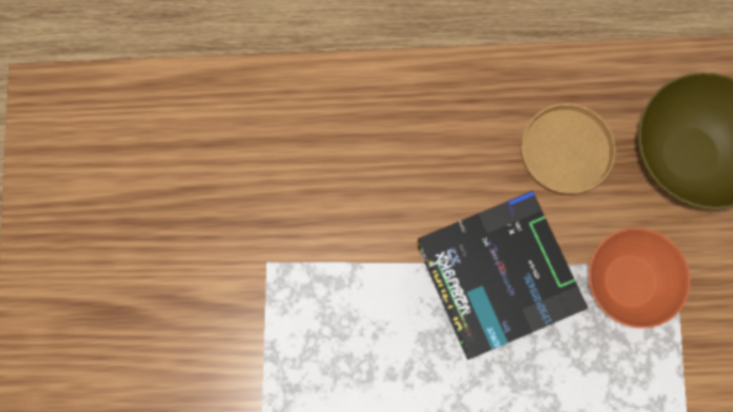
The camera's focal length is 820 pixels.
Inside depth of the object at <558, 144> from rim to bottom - 1.6 cm
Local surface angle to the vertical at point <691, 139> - 90°
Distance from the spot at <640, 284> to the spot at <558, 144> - 22.1 cm
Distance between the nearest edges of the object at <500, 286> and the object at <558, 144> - 2.4 cm
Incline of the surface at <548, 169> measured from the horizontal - 0°
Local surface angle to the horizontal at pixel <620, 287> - 0°
